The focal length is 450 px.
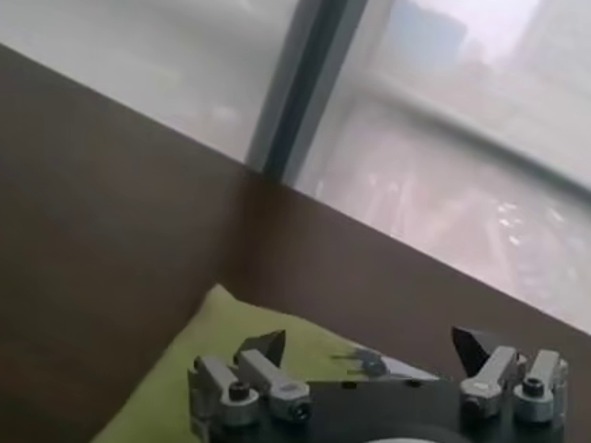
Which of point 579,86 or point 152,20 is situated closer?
point 579,86

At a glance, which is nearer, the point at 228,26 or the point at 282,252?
the point at 282,252

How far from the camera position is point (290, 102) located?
30.25 inches

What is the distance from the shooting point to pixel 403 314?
44.1 centimetres

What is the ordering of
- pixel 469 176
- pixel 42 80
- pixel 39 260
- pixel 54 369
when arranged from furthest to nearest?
pixel 469 176, pixel 42 80, pixel 39 260, pixel 54 369

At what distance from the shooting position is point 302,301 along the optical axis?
40.8 cm

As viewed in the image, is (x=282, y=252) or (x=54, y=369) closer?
(x=54, y=369)

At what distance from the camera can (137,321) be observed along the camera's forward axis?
1.068 ft

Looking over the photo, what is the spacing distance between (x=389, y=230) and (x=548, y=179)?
28.4 centimetres

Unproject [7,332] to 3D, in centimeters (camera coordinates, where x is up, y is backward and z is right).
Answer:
(-6.6, -28.5, -17.0)

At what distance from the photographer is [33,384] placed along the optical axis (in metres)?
0.261

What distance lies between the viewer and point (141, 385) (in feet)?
0.911

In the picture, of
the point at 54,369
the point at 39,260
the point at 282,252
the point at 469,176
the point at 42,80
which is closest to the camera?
the point at 54,369

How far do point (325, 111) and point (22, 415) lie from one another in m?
0.636

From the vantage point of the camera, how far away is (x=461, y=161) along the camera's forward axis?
735mm

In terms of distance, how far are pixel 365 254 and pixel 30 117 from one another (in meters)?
0.404

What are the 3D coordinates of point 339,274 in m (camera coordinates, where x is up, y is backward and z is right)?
(-0.056, -0.468, 0.047)

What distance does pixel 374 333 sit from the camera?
0.400 m

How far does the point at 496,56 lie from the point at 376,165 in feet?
0.850

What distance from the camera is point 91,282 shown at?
344 millimetres

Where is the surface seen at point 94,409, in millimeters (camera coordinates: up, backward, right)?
(-104, -258, -110)

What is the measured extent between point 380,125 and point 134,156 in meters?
0.402

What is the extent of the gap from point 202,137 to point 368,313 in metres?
0.538
